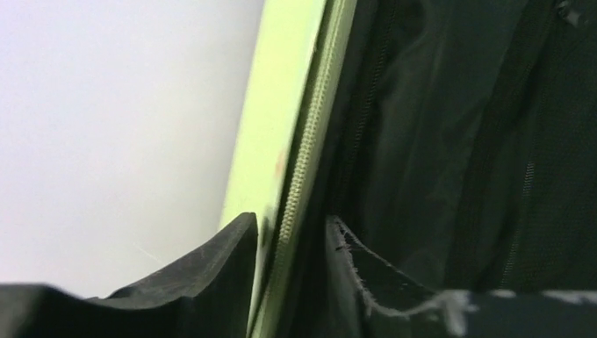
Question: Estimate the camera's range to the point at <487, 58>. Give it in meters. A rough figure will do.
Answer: 0.23 meters

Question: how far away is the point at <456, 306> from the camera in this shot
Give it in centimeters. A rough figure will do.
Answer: 3 centimeters

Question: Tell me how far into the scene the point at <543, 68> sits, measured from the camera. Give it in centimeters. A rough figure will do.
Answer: 25 centimeters

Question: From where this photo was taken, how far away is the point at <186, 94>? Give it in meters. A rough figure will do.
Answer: 0.26 meters

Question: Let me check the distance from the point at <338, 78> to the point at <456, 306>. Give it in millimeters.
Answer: 97 millimeters

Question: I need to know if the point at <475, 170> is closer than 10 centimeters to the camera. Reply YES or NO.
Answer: NO

